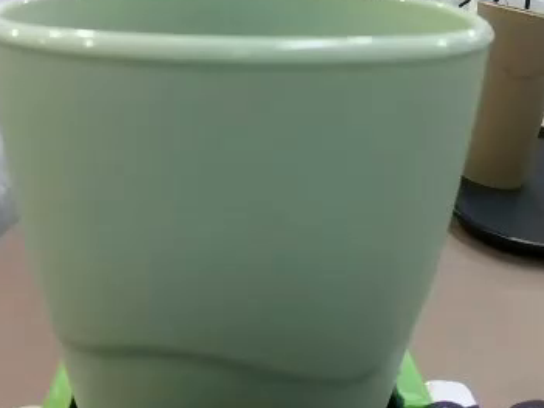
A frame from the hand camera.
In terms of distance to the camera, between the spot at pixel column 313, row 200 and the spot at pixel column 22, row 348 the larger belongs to the spot at pixel column 22, row 348.
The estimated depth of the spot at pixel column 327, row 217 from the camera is 6.4 cm.
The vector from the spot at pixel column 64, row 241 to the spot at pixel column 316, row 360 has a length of 3.8 cm.
